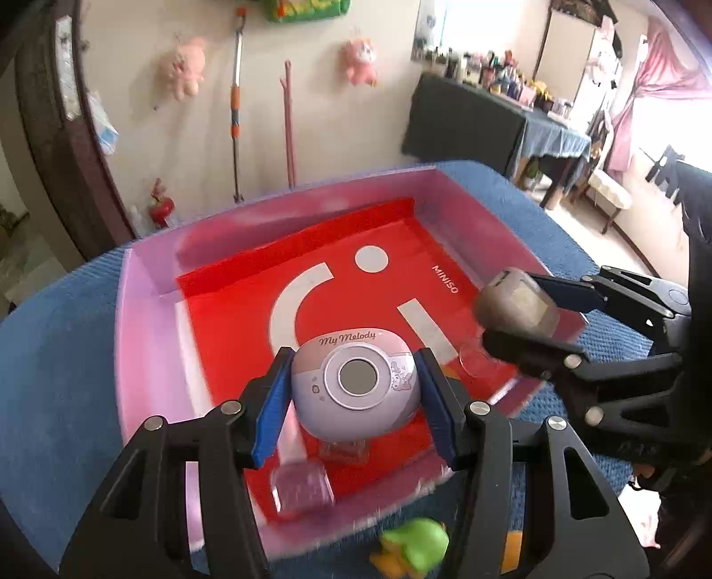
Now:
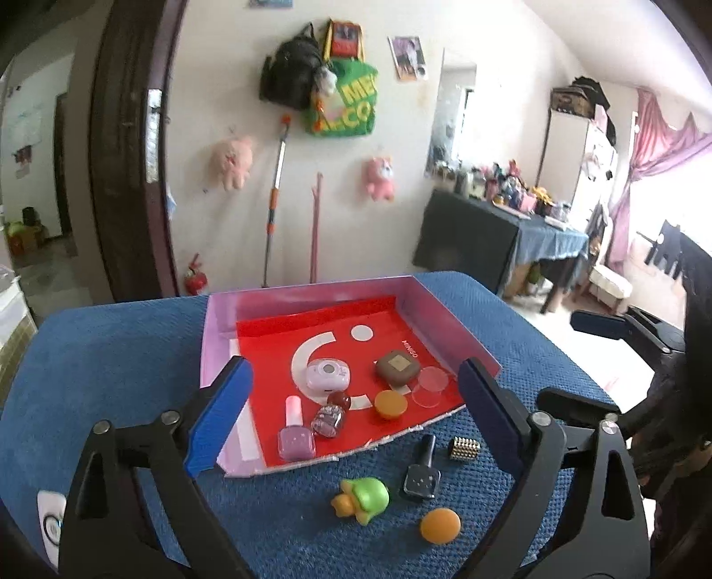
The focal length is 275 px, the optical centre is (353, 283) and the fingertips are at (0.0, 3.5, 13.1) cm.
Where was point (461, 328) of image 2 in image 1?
[518, 244]
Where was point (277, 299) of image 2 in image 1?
[241, 224]
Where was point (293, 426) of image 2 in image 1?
[292, 465]
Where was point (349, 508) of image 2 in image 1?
[398, 571]
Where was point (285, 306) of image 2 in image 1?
[254, 233]
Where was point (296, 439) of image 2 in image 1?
[300, 489]
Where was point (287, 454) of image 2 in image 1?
[291, 512]
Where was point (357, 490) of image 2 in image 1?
[407, 551]
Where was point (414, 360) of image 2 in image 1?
[454, 299]
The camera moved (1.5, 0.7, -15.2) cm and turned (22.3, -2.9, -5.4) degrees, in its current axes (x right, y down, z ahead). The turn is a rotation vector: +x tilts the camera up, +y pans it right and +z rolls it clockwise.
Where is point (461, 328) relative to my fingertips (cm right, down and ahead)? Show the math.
In image 1: (518, 244)
Lens distortion: too large to triangulate
Estimated depth ≈ 34.0 cm
Right of the camera ≈ 14.2 cm
Down from the camera ≈ 5.8 cm
From the fingertips = (right, down, depth) - fingertips = (14.2, 5.8, 34.0) - (0.0, 3.5, 13.1) = (14.2, 2.3, 20.9) cm
Is that point where the fingertips would close? no
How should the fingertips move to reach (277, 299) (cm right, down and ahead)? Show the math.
In image 1: (241, 224)
Lens distortion: too large to triangulate
Estimated depth ≈ 37.1 cm
Right of the camera ≈ -10.5 cm
Down from the camera ≈ 2.2 cm
From the fingertips = (right, down, depth) - fingertips = (-10.5, 2.2, 37.1) - (0.0, 3.5, 13.1) = (-10.5, -1.3, 24.0) cm
Is that point where the fingertips would close? no
